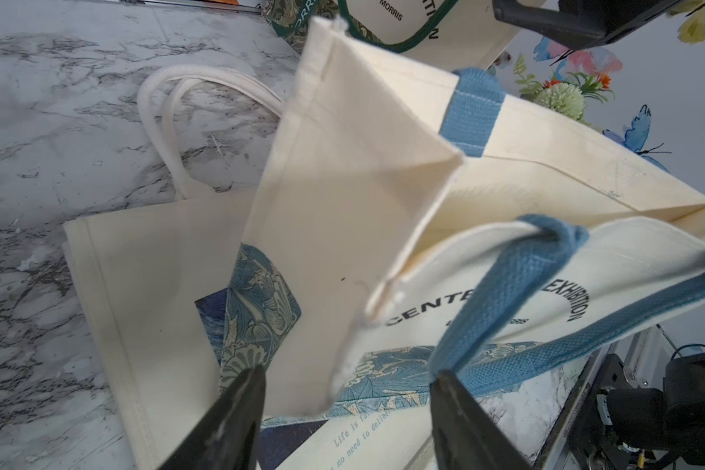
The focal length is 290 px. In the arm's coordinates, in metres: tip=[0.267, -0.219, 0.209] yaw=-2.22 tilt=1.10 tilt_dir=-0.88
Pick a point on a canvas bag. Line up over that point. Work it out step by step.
Canvas bag: pixel (390, 180)
Going straight down, the gripper lands at: (250, 404)
Error right in the image ≈ -0.008 m (measured parallel to the ground, though from here the point appears right of the landing spot)
Error up in the image ≈ 0.038 m
Image right, in the arm's axes = (cos(yaw), sin(yaw)) = (cos(-2.22), sin(-2.22)) = (-0.605, -0.797)
Image up, in the arm's axes = (-sin(yaw), cos(yaw)) = (0.797, -0.605)
Move = error right · image right + error up · image up = -0.008 · (-0.605, -0.797) + 0.038 · (0.797, -0.605) = (0.035, -0.017) m
New position = tip + move = (0.267, -0.219) + (0.035, -0.017) = (0.302, -0.236) m
Length of the move = √(0.035² + (-0.017)²) = 0.039 m
Lined up already (within 0.02 m)? 0.039 ≥ 0.02, so no
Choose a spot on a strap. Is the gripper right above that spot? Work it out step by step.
Strap: pixel (191, 75)
Going straight down, the gripper lands at: (250, 404)
Error right in the image ≈ -0.132 m
Error up in the image ≈ 0.336 m
Image right, in the arm's axes = (cos(yaw), sin(yaw)) = (cos(-2.22), sin(-2.22)) = (-0.605, -0.797)
Image up, in the arm's axes = (-sin(yaw), cos(yaw)) = (0.797, -0.605)
Move = error right · image right + error up · image up = -0.132 · (-0.605, -0.797) + 0.336 · (0.797, -0.605) = (0.348, -0.098) m
New position = tip + move = (0.267, -0.219) + (0.348, -0.098) = (0.615, -0.317) m
Length of the move = √(0.348² + (-0.098)²) = 0.362 m
Lined up (within 0.02 m)? 0.362 ≥ 0.02, so no
